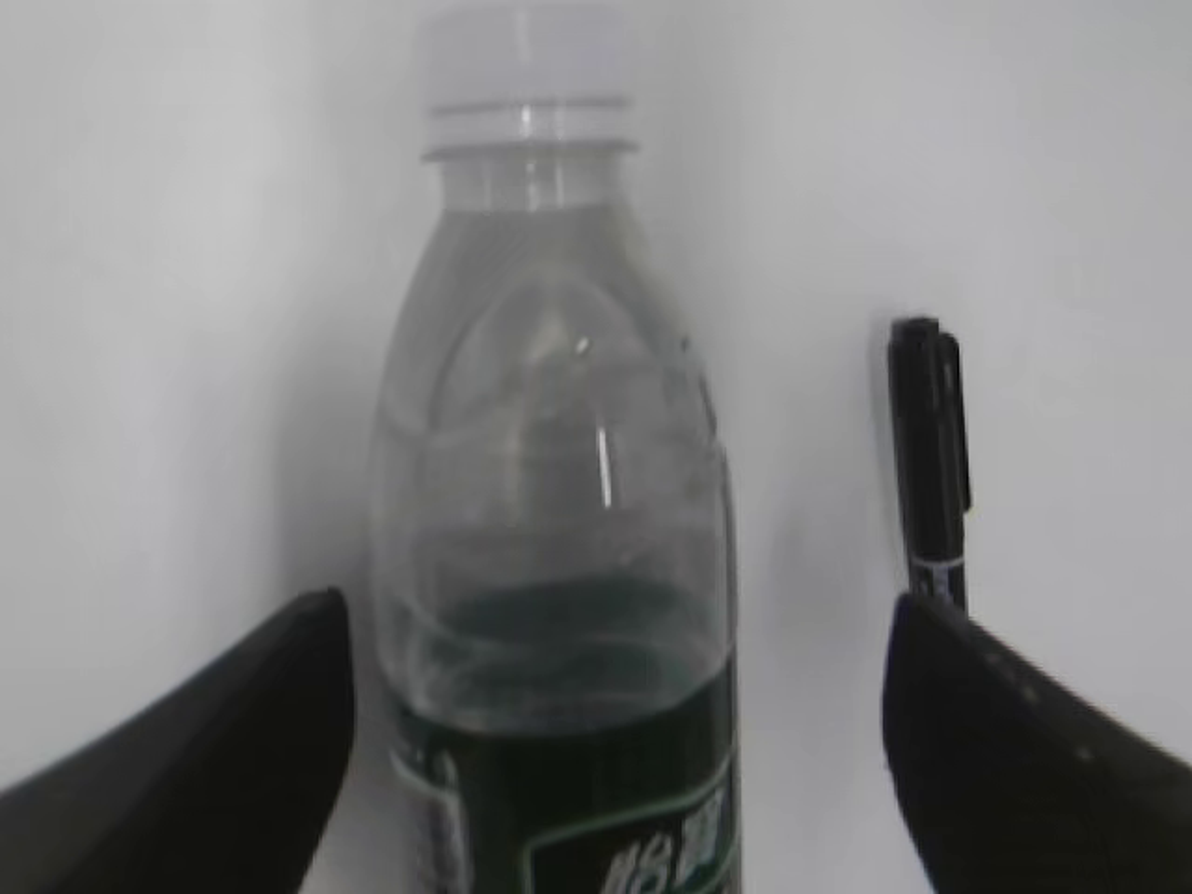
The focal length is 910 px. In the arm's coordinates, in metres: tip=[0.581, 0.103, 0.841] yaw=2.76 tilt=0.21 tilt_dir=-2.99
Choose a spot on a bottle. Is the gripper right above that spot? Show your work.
Bottle: pixel (555, 587)
Spot straight below the gripper: (605, 652)
Offset right in the picture ≈ -0.007 m
Offset up in the picture ≈ 0.009 m
Picture right, in the arm's axes = (cos(yaw), sin(yaw)) = (cos(2.76), sin(2.76)) = (-0.928, 0.372)
Picture up, in the arm's axes = (-sin(yaw), cos(yaw)) = (-0.372, -0.928)
Move = offset right × picture right + offset up × picture up = -0.007 × (-0.928, 0.372) + 0.009 × (-0.372, -0.928) = (0.003, -0.011) m
New position = tip + move = (0.581, 0.103) + (0.003, -0.011) = (0.584, 0.092) m
Length of the move = √(0.003² + (-0.011)²) = 0.011 m
Lined up (within 0.02 m)? 0.011 < 0.02, so yes
